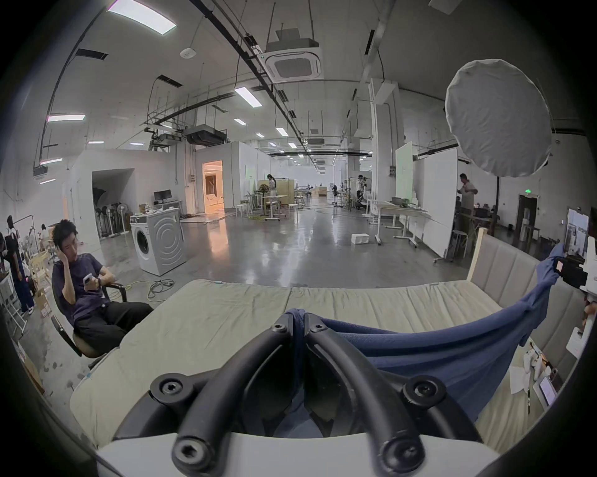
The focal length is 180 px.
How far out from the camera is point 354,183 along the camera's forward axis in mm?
6708

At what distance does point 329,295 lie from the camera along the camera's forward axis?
3.015 ft

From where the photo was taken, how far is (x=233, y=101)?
16.486ft

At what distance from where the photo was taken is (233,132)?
638.4cm

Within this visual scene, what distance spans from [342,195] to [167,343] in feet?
23.682

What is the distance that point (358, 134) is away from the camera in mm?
6207

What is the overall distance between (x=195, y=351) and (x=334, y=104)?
794.2 cm

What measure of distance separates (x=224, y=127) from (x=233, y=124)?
0.452 meters

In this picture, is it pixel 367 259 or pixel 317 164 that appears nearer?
pixel 367 259

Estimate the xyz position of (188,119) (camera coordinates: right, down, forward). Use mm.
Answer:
(-4423, -4843, 5121)

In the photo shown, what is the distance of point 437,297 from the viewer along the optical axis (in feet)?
2.559

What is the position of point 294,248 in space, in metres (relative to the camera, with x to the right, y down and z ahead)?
(-0.077, 0.160, 3.067)

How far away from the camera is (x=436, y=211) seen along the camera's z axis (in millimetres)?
2493

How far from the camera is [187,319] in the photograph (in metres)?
0.687

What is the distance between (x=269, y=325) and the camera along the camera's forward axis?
27.51 inches

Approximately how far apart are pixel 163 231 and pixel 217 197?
5587mm

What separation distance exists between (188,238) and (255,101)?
387.7cm

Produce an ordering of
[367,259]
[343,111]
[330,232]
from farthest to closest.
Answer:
[343,111] > [330,232] > [367,259]

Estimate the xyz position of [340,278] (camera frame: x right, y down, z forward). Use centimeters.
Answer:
(50.5, 46.5, 205.0)

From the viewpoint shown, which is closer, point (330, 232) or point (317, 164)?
point (330, 232)

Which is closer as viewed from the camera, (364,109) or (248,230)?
(248,230)

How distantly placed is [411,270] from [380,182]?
3.987 meters

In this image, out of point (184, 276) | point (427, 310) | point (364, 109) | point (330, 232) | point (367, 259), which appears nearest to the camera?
point (427, 310)
